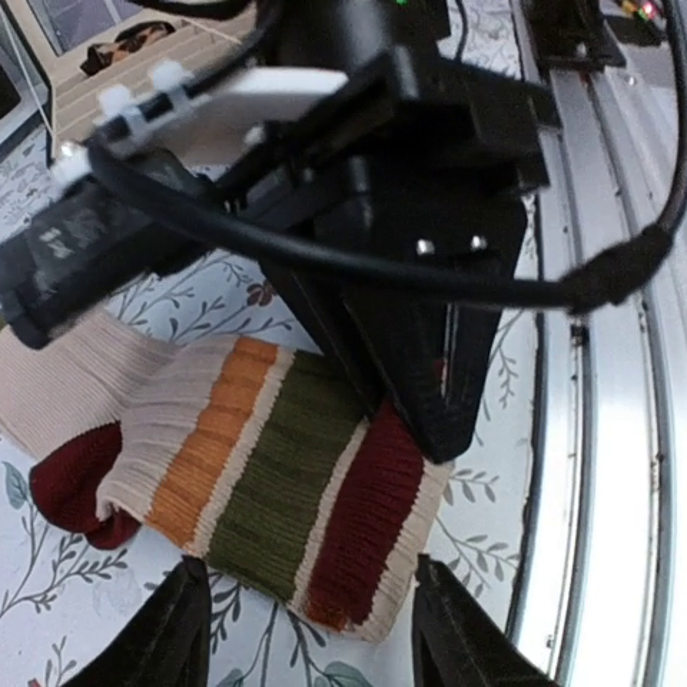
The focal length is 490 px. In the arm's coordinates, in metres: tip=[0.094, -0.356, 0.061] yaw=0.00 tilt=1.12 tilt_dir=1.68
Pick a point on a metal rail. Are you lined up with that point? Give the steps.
Metal rail: pixel (614, 430)
Going straight down, the gripper lands at: (340, 602)
Offset right in the picture ≈ 0.095 m
Offset up in the picture ≈ 0.045 m
Picture right, in the arm's axes = (cos(yaw), sin(yaw)) = (cos(0.00), sin(0.00)) = (1.000, 0.000)
Picture up, in the arm's axes = (-sin(yaw), cos(yaw)) = (0.000, 1.000)
Move = offset right × picture right + offset up × picture up = 0.095 × (1.000, 0.000) + 0.045 × (0.000, 1.000) = (0.095, 0.045) m
Goal = tip + move = (0.094, -0.356) + (0.095, 0.045) = (0.189, -0.311) m
Length of the move = √(0.095² + 0.045²) = 0.105 m
Lined up (within 0.02 m)? 0.105 ≥ 0.02, so no
